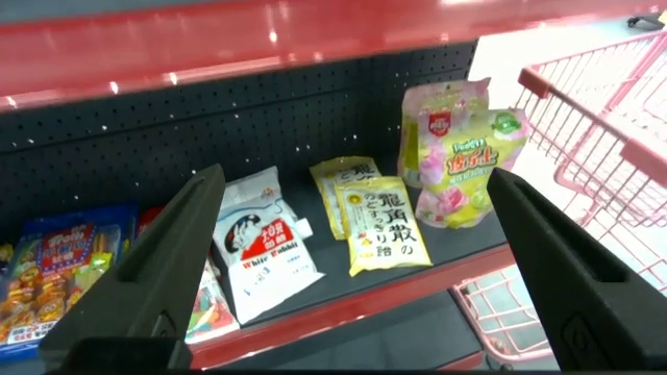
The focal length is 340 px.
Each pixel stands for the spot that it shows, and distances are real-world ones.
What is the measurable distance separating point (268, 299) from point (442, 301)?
0.592 meters

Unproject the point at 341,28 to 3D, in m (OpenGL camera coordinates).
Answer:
(0.005, 0.109, -0.222)

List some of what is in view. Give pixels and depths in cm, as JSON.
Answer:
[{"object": "bags", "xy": [380, 224], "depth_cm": 57.5}]

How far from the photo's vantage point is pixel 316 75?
58.6cm

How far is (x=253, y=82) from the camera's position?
557 mm

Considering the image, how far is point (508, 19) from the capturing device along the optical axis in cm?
25.6

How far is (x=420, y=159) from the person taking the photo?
0.530m

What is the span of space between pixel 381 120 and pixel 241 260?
0.388m

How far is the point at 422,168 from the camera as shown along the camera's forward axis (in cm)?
54.0

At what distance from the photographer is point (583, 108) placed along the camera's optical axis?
1.602ft

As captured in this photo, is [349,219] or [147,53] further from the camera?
[349,219]

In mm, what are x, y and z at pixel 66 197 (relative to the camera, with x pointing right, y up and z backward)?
(-451, -4, -573)

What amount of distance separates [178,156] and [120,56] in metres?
0.430

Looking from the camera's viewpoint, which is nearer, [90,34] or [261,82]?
[90,34]

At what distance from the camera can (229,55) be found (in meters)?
0.209

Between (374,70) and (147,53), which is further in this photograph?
(374,70)

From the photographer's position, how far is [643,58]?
69.3 centimetres

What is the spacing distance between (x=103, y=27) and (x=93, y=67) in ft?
0.074
